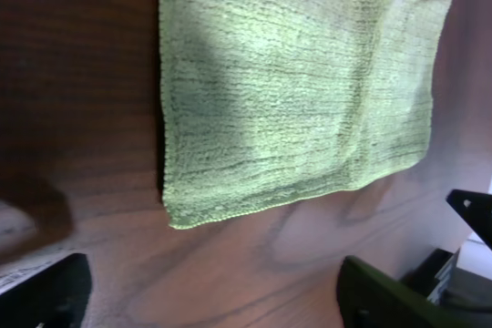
Operator: How distant is the cloth at pixel column 291, row 101 from the gripper fingertips? I need it in inches. Reply in plain English.
Robot: roughly 4.2 inches
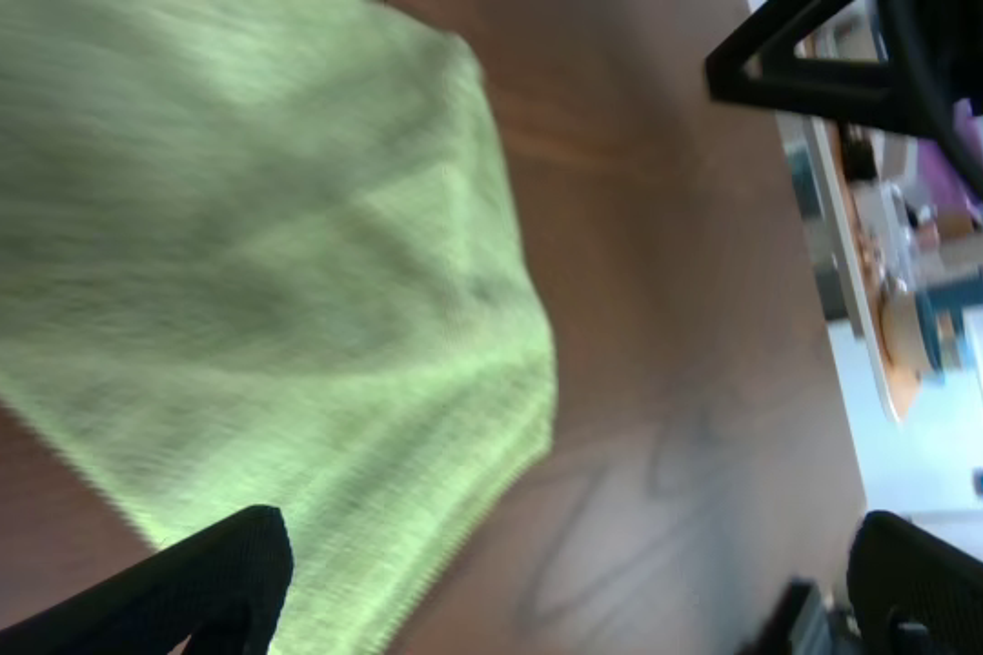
Operator: How distant is the cloth at pixel column 250, row 273 from the gripper fingertips? I need it in inches. Reply in plain English.
Robot: roughly 6.4 inches
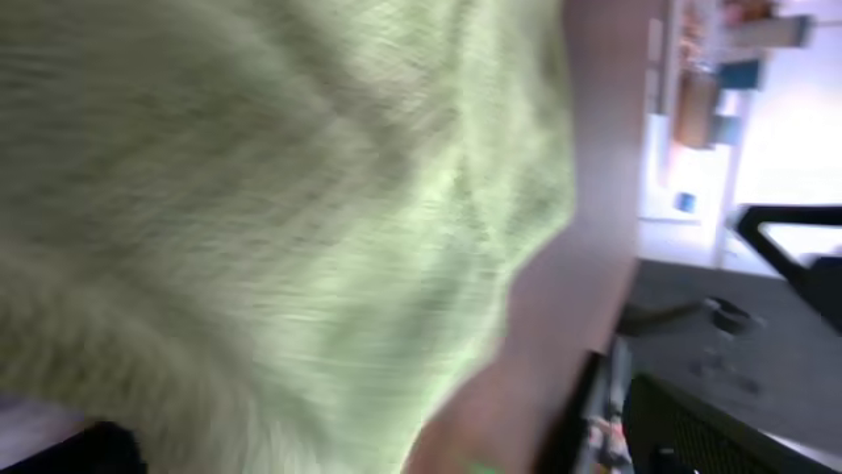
Operator: How distant is the cloth at pixel column 265, row 198 from the gripper fingertips? I need it in inches. Reply in plain English.
Robot: roughly 2.4 inches
